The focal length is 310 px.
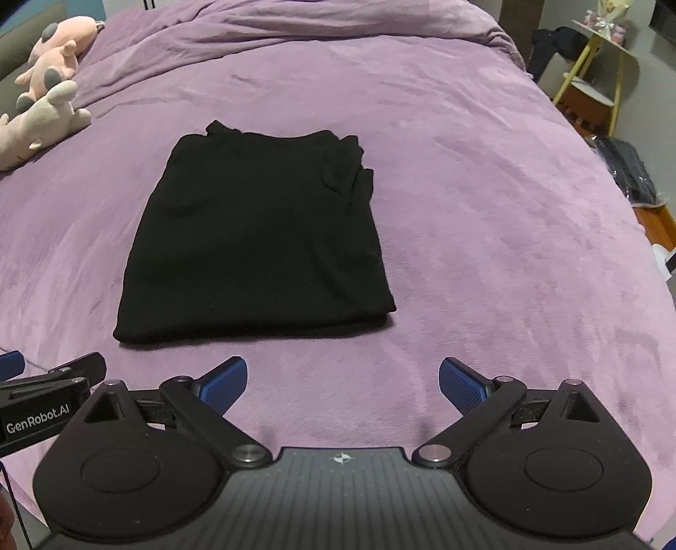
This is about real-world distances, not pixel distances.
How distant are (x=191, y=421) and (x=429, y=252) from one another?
9.06 inches

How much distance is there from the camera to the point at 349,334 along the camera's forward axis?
221mm

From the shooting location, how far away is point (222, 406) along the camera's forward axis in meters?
0.10

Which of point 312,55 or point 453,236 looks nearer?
point 453,236

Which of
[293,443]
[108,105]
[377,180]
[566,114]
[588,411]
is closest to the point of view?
[588,411]

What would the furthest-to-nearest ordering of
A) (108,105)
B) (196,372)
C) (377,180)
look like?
1. (108,105)
2. (377,180)
3. (196,372)

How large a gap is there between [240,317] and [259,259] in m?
0.05

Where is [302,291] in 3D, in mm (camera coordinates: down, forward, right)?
(3, 219, -27)

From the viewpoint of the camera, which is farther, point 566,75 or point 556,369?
point 566,75

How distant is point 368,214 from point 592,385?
0.764 ft

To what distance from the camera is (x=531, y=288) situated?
0.23 m

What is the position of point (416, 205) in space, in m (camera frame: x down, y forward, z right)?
(-0.078, 0.290, 0.071)

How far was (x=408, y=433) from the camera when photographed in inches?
7.22

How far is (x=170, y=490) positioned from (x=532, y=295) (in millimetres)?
268

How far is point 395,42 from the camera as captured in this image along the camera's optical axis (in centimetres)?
60.4

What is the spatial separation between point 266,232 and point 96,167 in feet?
1.32

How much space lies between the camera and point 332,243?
23.0cm

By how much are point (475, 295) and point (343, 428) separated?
0.461 feet

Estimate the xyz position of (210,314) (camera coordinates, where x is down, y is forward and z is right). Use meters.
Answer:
(0.019, 0.212, -0.094)

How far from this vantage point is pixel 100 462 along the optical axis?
4.2cm

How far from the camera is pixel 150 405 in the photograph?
0.08m

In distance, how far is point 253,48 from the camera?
61.9cm
